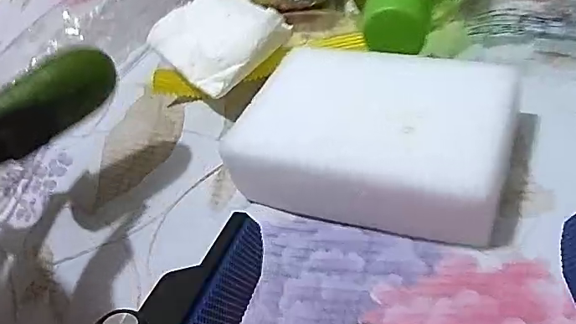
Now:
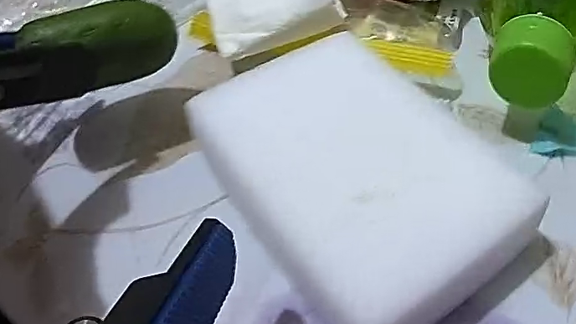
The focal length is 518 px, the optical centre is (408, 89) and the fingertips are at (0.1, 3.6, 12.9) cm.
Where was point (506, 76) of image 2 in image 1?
[377, 40]
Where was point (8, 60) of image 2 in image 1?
out of view
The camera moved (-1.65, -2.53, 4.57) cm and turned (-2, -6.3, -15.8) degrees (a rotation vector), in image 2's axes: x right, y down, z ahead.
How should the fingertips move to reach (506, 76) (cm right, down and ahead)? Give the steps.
In image 1: (377, 40)
Lens distortion: small
With the camera's turn undone = (377, 40) rotated by (2, 6.3, 15.8) degrees = (450, 23)
Disparity in x = 450 − 506 = -56 px
Pixels from centre = 450 − 408 = 42 px
Depth = (focal length × move right − pixels from centre × move ahead) / disparity = (518 × (-1.65) − 42 × 4.57) / (-56) = (-854.7 − 191.94) / (-56) = -1046.64 / (-56) = 18.7 cm
Right of the camera = (x − centre x) × depth / focal length = (506 − 408) × 18.7 / 518 = 3.5 cm
Down from the camera = (y − centre y) × depth / focal length = (76 − 89) × 18.7 / 518 = -0.5 cm
From the fingertips = (right, down, depth) − fingertips = (3.5, -0.5, 18.7) − (0.1, 3.6, 12.9) = (3.4, -4.1, 5.8) cm
Between the fingers? no
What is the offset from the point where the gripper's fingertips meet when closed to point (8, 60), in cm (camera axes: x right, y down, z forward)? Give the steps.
In image 1: out of view, so can't triangulate
Depth ≈ 12.3 cm
Right of the camera ≈ -12.2 cm
Down from the camera ≈ -0.9 cm
From the fingertips = (right, down, depth) − fingertips = (-12.2, -0.9, 12.3) − (0.1, 3.6, 12.9) = (-12.3, -4.5, -0.6) cm
Between the fingers? no
